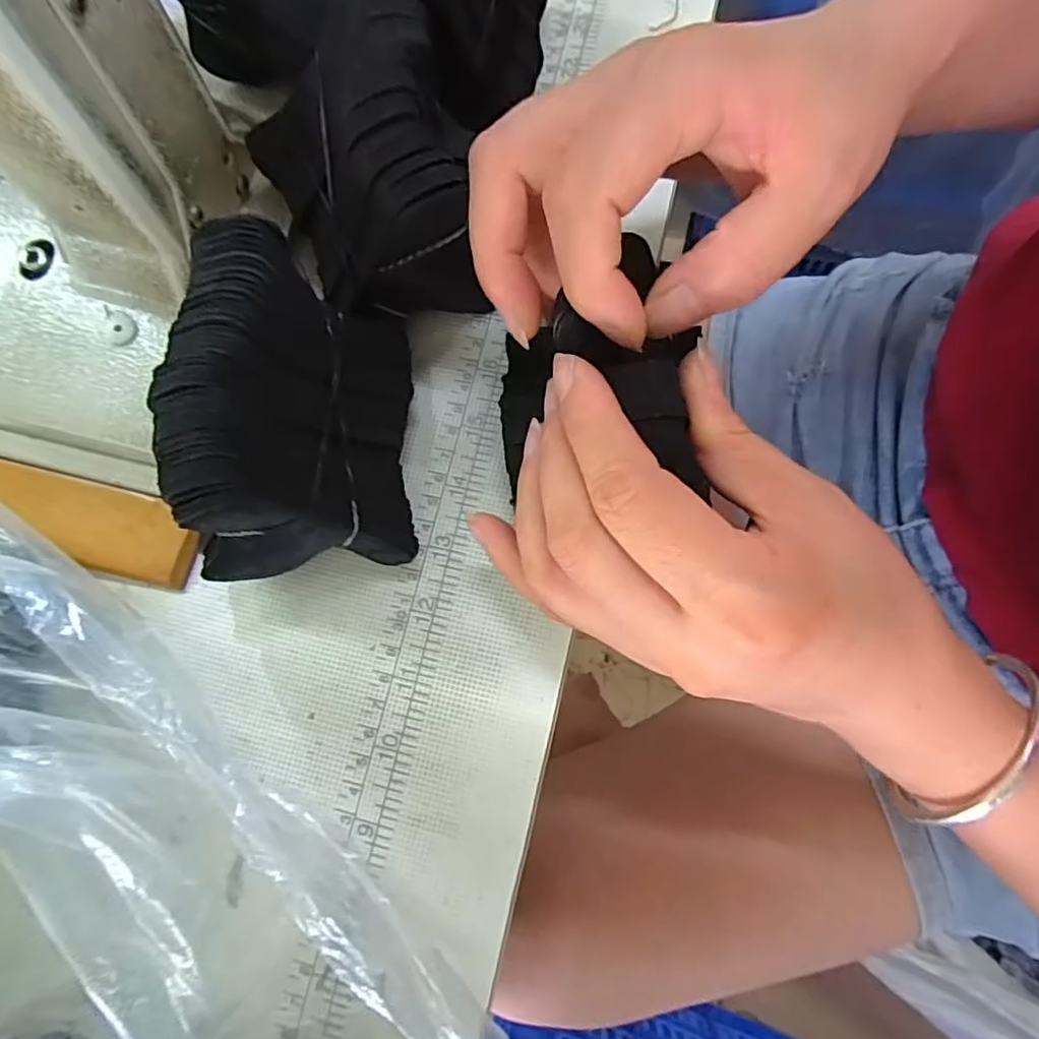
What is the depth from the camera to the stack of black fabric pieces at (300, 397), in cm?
20.7
